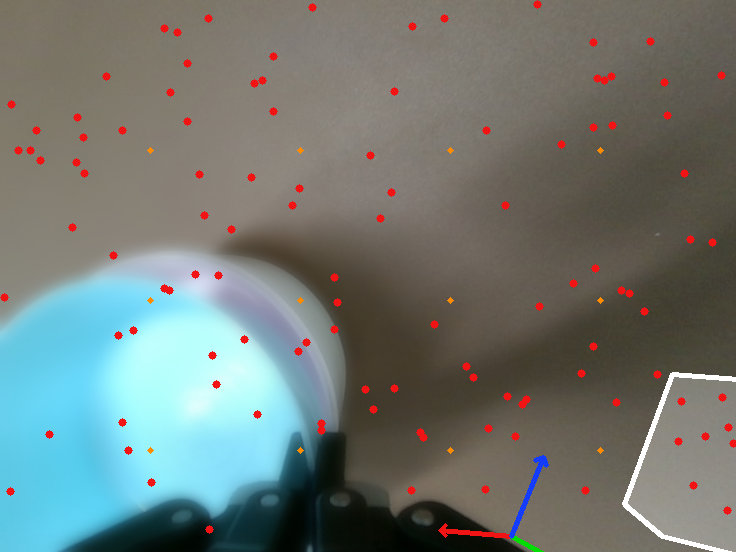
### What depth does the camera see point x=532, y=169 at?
Looks like 0.186 meters.

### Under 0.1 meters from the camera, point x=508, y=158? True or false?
False.

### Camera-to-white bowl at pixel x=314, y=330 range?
The depth is 0.193 meters.

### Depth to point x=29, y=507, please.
Close to 0.191 meters.

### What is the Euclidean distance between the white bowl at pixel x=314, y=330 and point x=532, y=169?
Best guess: 0.101 meters.

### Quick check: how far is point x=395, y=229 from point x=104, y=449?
Close to 0.161 meters.

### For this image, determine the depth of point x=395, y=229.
Roughly 0.204 meters.

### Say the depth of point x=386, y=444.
0.227 meters from the camera.

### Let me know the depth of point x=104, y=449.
Estimated at 0.217 meters.

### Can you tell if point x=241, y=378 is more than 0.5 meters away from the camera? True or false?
False.

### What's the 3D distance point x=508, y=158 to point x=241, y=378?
The distance is about 0.141 meters.

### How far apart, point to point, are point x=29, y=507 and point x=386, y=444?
It comes to 0.147 meters.

